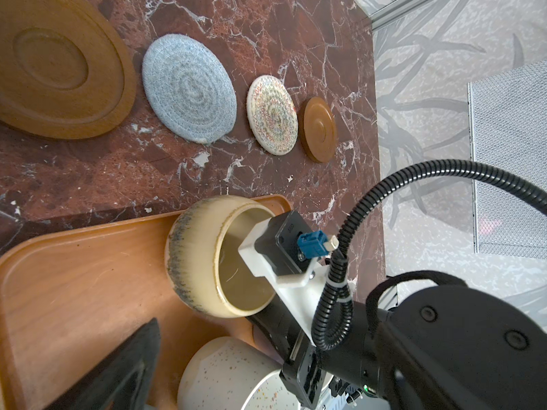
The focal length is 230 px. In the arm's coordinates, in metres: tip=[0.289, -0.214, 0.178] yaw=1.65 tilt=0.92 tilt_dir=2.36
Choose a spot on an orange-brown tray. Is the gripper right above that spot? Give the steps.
Orange-brown tray: at (81, 283)
Spot straight below the gripper: (136, 275)
Gap right in the image ≈ -0.039 m
Gap up in the image ≈ 0.000 m
Image right, in the arm's axes = (cos(yaw), sin(yaw)) = (cos(1.65), sin(1.65)) = (-0.079, 0.997)
Image up, in the arm's axes = (-sin(yaw), cos(yaw)) = (-0.997, -0.079)
Move = gap right · image right + gap up · image up = -0.039 · (-0.079, 0.997) + 0.000 · (-0.997, -0.079) = (0.003, -0.039) m
Target = tip + move = (0.289, -0.214) + (0.003, -0.039) = (0.292, -0.253) m
Distance to move = √(0.003² + (-0.039)²) = 0.039 m
Lined up (within 0.02 m)? 0.039 ≥ 0.02, so no
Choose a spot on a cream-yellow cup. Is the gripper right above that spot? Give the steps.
Cream-yellow cup: at (195, 255)
Spot straight below the gripper: (136, 275)
Gap right in the image ≈ 0.016 m
Gap up in the image ≈ 0.022 m
Image right, in the arm's axes = (cos(yaw), sin(yaw)) = (cos(1.65), sin(1.65)) = (-0.079, 0.997)
Image up, in the arm's axes = (-sin(yaw), cos(yaw)) = (-0.997, -0.079)
Move = gap right · image right + gap up · image up = 0.016 · (-0.079, 0.997) + 0.022 · (-0.997, -0.079) = (-0.023, 0.014) m
Target = tip + move = (0.289, -0.214) + (-0.023, 0.014) = (0.266, -0.200) m
Distance to move = √((-0.023)² + 0.014²) = 0.027 m
Lined up (within 0.02 m)? 0.027 ≥ 0.02, so no
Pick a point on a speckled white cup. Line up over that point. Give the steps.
Speckled white cup: at (223, 372)
Spot straight below the gripper: (136, 275)
Gap right in the image ≈ 0.056 m
Gap up in the image ≈ -0.080 m
Image right, in the arm's axes = (cos(yaw), sin(yaw)) = (cos(1.65), sin(1.65)) = (-0.079, 0.997)
Image up, in the arm's axes = (-sin(yaw), cos(yaw)) = (-0.997, -0.079)
Move = gap right · image right + gap up · image up = 0.056 · (-0.079, 0.997) + (-0.080) · (-0.997, -0.079) = (0.075, 0.062) m
Target = tip + move = (0.289, -0.214) + (0.075, 0.062) = (0.364, -0.152) m
Distance to move = √(0.075² + 0.062²) = 0.097 m
Lined up before moving (within 0.02 m)? 0.097 ≥ 0.02, so no
